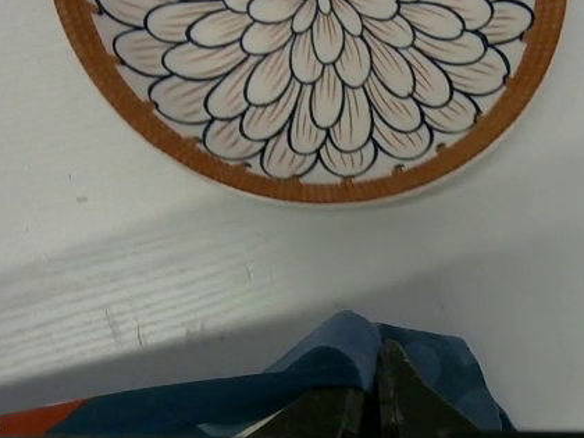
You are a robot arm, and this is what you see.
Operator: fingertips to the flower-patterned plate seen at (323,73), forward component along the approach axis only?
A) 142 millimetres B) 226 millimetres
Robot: A)
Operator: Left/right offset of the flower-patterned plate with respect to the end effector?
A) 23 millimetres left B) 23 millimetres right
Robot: A)
